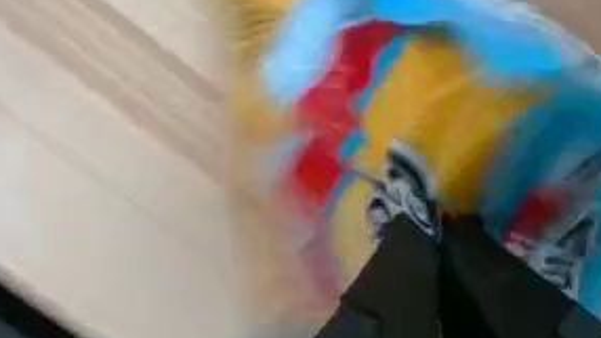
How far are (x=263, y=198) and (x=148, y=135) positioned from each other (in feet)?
0.132

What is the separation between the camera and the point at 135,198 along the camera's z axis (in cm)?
22.1

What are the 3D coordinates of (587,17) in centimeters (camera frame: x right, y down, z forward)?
(8.4, -4.4, 18.6)

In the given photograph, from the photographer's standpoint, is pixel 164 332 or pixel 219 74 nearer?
pixel 219 74

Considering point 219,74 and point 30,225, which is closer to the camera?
point 219,74

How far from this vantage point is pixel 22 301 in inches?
9.34

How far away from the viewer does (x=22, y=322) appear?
0.237 metres

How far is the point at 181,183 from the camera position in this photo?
0.715 feet

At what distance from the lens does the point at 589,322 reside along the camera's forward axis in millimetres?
66

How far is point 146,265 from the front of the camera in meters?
0.226

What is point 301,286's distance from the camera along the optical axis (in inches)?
8.40

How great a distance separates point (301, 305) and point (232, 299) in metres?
0.024

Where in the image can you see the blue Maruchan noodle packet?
(425, 131)

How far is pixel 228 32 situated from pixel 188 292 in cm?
8.4

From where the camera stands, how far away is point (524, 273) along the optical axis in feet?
0.254

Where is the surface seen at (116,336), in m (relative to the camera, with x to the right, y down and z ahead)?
(-0.058, 0.054, 0.234)
